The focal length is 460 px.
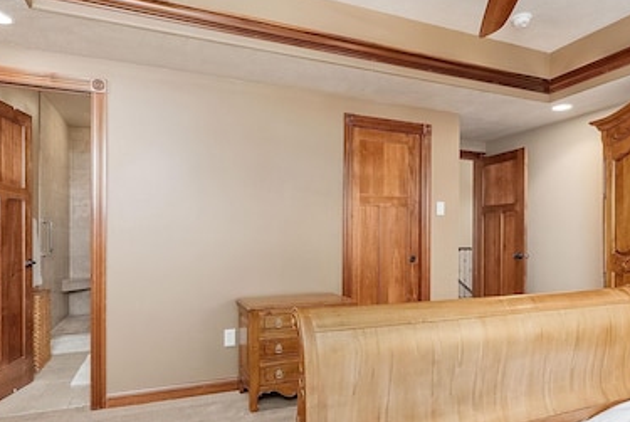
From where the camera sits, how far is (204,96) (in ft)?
11.5

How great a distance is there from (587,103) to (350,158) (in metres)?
2.12

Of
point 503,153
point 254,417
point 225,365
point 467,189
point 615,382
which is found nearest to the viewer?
point 615,382

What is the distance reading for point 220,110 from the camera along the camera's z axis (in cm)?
353

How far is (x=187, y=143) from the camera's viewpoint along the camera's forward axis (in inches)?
135

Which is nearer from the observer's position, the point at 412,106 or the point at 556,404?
the point at 556,404

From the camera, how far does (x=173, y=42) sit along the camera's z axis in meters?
2.94

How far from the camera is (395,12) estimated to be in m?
3.28

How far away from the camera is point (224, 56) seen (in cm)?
313

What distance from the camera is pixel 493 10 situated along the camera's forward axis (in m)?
2.26

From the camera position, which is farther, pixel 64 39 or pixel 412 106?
pixel 412 106

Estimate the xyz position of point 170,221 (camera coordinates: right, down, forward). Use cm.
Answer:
(-101, 8, 337)

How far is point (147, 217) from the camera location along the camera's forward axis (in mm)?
3310

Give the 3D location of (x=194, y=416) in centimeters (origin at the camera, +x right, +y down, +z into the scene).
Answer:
(-77, 132, 295)

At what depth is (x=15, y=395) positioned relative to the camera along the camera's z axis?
3.37m

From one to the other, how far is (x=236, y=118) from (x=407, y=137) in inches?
60.4

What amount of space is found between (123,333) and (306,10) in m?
2.45

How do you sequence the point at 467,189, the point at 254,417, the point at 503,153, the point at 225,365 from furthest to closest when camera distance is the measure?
1. the point at 467,189
2. the point at 503,153
3. the point at 225,365
4. the point at 254,417

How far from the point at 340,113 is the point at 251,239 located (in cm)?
128

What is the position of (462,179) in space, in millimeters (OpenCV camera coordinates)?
(2532, -525, 7727)

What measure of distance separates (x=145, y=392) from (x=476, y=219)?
4019 mm

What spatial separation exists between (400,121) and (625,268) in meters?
2.12

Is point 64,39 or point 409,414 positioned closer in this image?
point 409,414
